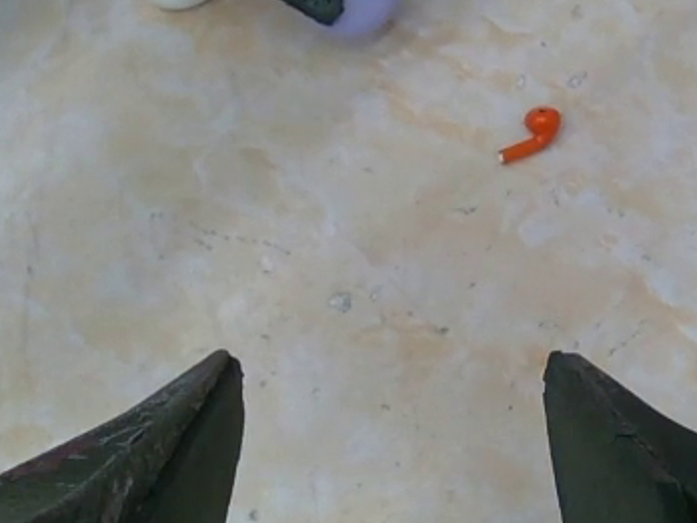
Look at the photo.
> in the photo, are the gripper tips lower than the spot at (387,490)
Nope.
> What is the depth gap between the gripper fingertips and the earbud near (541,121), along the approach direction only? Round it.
18 centimetres.
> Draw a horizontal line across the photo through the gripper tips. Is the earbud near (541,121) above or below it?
Above.
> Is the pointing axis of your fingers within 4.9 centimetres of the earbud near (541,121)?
Nope.
